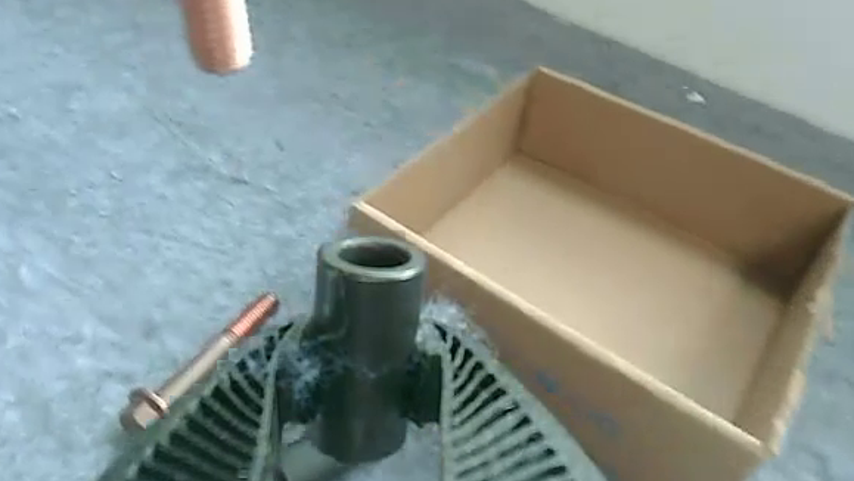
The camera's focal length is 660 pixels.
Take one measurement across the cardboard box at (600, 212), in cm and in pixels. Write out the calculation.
Physical span: about 17.5 cm
Edge pixels: (490, 105), (797, 403)
Span in pixels = sqrt((797 - 490)^2 + (403 - 105)^2) = 428 px
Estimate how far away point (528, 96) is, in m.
0.345
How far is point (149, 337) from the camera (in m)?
0.262
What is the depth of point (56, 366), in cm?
24.9
